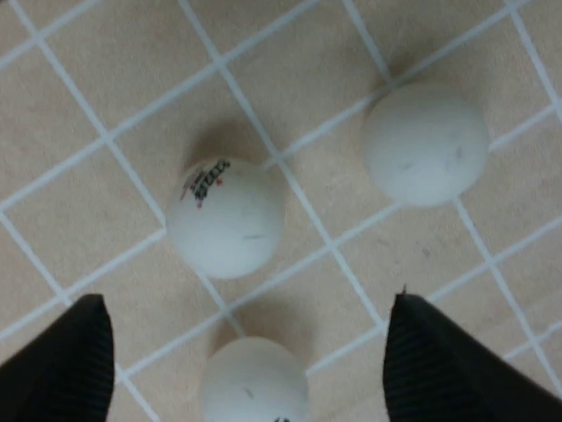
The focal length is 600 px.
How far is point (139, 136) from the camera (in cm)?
21.4
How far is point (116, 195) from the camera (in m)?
0.219
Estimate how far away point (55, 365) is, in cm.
8.8
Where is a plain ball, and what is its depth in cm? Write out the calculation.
Pixel: (424, 130)
Edges: (364, 145), (488, 145)
Apparent span = 488 − 364 = 124 px
True span ≈ 3.7 cm
Distance from the camera = focal length × true span / apparent span = 600 × 3.7 / 124 = 17.9 cm
